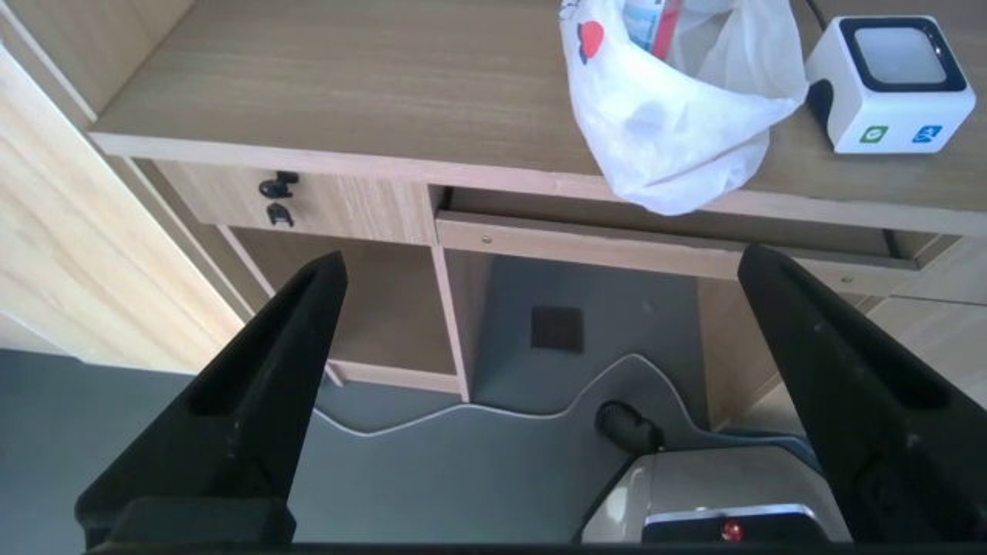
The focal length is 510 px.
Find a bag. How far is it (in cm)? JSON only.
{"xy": [676, 116], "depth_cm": 33.9}
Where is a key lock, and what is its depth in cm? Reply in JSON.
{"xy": [272, 187], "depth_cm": 47.9}
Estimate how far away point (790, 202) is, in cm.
40.1
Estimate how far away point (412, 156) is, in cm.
42.8
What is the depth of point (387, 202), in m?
0.498
